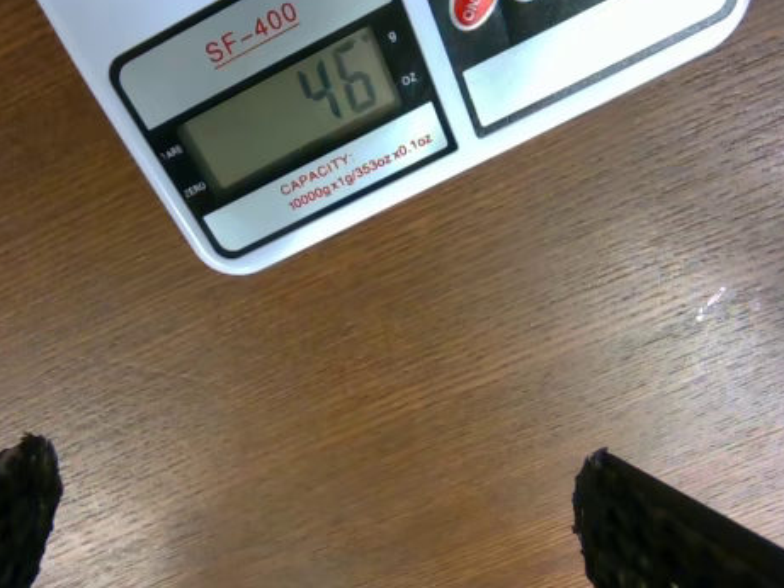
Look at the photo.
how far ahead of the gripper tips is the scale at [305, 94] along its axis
0.069 m.
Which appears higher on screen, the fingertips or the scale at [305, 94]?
The scale at [305, 94].
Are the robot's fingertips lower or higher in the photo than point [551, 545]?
Higher.
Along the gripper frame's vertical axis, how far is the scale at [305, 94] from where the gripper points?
0.055 m up.
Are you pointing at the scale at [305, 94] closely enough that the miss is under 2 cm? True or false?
False.
